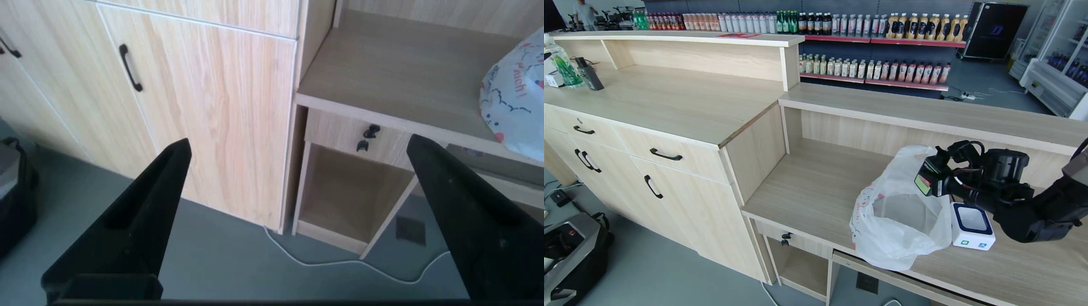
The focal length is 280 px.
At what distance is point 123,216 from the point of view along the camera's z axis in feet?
0.289

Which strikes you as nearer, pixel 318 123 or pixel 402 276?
pixel 318 123

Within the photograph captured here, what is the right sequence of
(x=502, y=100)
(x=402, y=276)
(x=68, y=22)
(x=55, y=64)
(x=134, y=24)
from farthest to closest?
(x=402, y=276) → (x=55, y=64) → (x=68, y=22) → (x=134, y=24) → (x=502, y=100)

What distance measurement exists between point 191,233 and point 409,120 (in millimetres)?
881

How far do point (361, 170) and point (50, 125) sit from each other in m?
1.214

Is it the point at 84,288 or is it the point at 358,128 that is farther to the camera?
the point at 358,128

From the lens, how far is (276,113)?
620mm

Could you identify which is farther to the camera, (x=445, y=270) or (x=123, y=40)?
(x=445, y=270)

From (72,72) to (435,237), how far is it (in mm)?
1336

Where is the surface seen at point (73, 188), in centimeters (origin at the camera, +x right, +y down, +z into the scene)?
(-86.6, 12.8, 121.5)

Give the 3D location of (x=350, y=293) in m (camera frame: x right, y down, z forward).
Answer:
(0.271, 0.462, 0.963)

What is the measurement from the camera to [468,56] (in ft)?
2.212

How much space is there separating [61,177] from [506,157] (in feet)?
5.119

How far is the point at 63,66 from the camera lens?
0.759 meters

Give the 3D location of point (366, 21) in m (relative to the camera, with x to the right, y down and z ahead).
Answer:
(0.263, -0.382, 0.770)

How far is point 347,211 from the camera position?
3.362 feet

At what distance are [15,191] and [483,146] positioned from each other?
4.856 ft

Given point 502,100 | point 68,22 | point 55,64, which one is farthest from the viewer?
point 55,64

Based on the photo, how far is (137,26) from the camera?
574mm

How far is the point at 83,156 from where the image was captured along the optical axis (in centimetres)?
115.5

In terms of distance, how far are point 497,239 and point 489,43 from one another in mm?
873

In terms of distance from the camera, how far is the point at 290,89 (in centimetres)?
56.1

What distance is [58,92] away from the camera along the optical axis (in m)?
0.868
